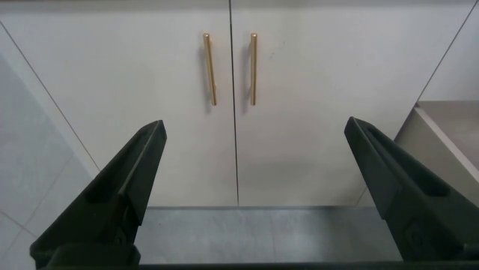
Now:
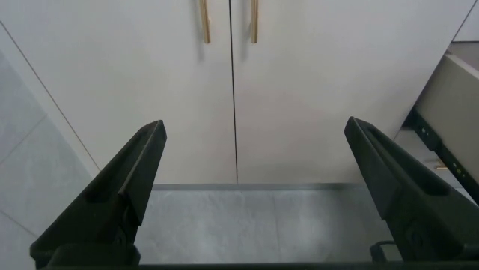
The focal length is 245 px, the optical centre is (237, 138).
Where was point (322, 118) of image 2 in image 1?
[312, 156]
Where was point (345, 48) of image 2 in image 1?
[330, 104]
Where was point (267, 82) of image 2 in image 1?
[264, 130]
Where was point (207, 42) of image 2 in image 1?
[214, 104]
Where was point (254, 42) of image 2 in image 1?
[253, 104]
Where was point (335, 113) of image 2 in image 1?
[323, 152]
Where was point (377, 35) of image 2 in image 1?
[356, 95]
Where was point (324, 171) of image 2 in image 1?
[315, 196]
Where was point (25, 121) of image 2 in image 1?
[56, 160]
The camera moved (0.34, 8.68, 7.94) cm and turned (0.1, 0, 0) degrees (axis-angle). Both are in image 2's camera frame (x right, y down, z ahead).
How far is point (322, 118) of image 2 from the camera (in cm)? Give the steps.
Match in image 1: (312, 156)
Lens distortion: small
With the camera's turn undone = (312, 156) rotated by (-0.1, 0, 0) degrees = (312, 156)
Disparity in y = 156 - 118 = 38 px
Pixels from centre = 156 - 138 = 18 px
Depth = (focal length · move down - pixels from centre · move ahead) / disparity = (245 · 8.68 - 18 · 7.94) / 38 = (2126.6 - 142.92) / 38 = 1983.68 / 38 = 52.2 cm
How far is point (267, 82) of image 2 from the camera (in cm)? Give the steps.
Match in image 1: (264, 130)
Lens distortion: small
With the camera's turn undone = (264, 130) rotated by (-0.1, 0, 0) degrees = (264, 130)
Disparity in y = 130 - 82 = 48 px
Pixels from centre = 130 - 138 = -8 px
Depth = (focal length · move down - pixels from centre · move ahead) / disparity = (245 · 8.68 - (-8) · 7.94) / 48 = (2126.6 - (-63.52)) / 48 = 2190.12 / 48 = 45.6 cm
